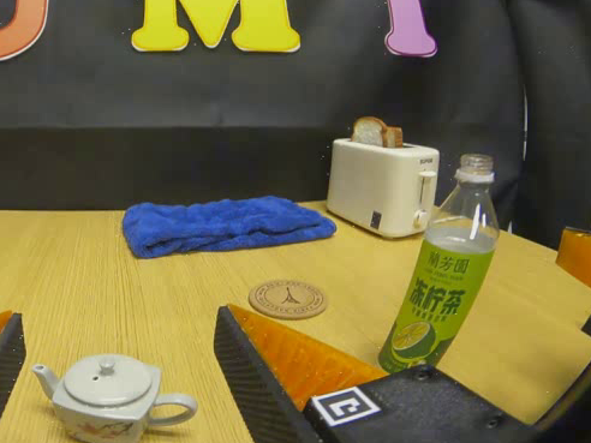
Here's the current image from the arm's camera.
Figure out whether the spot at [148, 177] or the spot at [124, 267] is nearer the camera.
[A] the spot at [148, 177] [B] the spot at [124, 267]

B

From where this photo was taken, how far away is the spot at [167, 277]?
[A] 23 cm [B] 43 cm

B

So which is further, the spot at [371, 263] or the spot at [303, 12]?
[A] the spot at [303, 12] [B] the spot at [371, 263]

A

